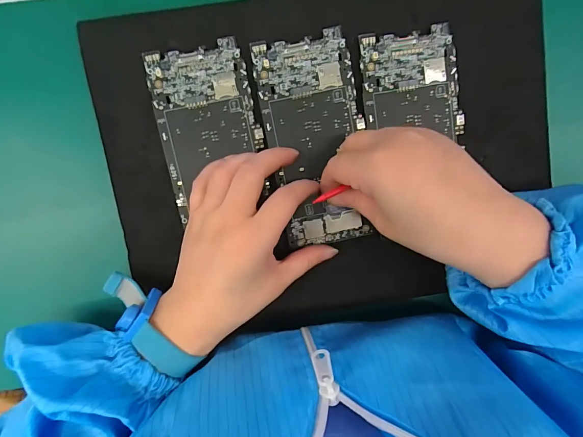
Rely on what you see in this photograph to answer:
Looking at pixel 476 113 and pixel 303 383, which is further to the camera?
pixel 476 113

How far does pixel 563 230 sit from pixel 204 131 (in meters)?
0.235

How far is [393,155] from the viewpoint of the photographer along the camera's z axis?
0.187 meters

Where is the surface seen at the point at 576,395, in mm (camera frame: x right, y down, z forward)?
(168, 105, 202)

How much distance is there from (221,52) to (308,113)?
77 millimetres

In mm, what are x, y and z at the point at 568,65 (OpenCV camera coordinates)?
(304, -168, 374)

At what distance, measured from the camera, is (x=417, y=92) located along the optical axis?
259 millimetres

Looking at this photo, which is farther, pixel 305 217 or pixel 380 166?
pixel 305 217

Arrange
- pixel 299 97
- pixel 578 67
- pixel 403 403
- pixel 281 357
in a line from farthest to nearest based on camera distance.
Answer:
1. pixel 578 67
2. pixel 299 97
3. pixel 281 357
4. pixel 403 403

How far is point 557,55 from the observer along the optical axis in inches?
15.04

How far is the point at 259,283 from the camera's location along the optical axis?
0.761ft

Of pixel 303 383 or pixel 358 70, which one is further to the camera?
pixel 358 70

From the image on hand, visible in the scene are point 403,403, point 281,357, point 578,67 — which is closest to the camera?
point 403,403

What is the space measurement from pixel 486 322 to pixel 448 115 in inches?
6.07

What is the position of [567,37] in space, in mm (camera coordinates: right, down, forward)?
(300, -198, 371)

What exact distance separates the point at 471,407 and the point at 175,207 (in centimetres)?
23.1

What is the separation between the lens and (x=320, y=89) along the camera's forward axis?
0.256m

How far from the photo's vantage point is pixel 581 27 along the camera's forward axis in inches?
14.05

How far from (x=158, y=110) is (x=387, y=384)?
0.239 meters

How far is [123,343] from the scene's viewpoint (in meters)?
0.231

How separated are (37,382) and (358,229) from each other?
0.236m

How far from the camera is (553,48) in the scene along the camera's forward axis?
15.13 inches

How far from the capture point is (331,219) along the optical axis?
0.269 metres
